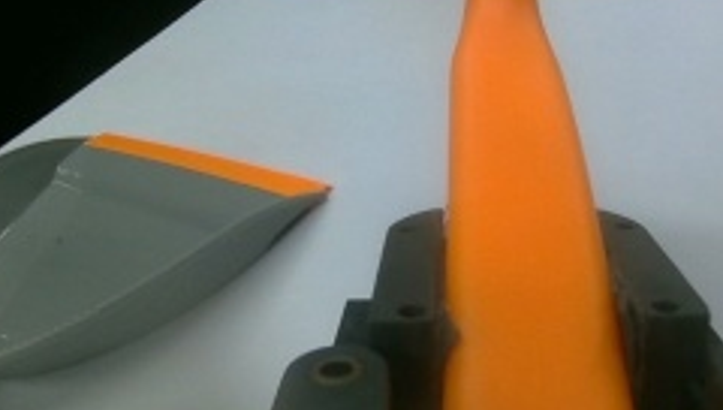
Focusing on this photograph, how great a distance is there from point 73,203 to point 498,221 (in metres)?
0.305

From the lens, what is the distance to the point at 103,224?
0.322 m

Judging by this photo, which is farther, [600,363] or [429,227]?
[429,227]

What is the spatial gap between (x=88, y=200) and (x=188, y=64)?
134mm

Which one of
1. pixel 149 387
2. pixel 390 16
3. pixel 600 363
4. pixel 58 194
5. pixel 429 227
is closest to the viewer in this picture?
pixel 600 363

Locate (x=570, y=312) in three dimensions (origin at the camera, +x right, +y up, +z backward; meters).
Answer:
(0.026, -0.013, -0.078)

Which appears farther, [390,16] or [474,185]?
[390,16]

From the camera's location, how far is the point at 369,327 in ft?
0.259

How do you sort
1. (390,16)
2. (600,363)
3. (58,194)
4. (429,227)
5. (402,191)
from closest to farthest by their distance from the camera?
(600,363) < (429,227) < (402,191) < (58,194) < (390,16)

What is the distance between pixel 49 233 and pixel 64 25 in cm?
66.3

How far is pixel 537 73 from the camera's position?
0.324 feet

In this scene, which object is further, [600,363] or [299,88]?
[299,88]

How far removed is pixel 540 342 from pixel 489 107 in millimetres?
37

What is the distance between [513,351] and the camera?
0.250 feet

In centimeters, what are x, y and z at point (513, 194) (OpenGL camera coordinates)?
(2.1, 0.1, -8.8)

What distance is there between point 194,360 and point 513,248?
176 millimetres

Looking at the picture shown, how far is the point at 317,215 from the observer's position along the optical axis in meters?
0.271

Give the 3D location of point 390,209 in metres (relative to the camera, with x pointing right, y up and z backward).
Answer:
(0.012, -0.002, -0.258)

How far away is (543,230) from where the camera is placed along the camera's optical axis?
85 millimetres

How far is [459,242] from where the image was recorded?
0.291 feet

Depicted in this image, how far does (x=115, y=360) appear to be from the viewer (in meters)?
0.251

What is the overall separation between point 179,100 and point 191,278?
18.9cm

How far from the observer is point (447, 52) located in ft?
1.095
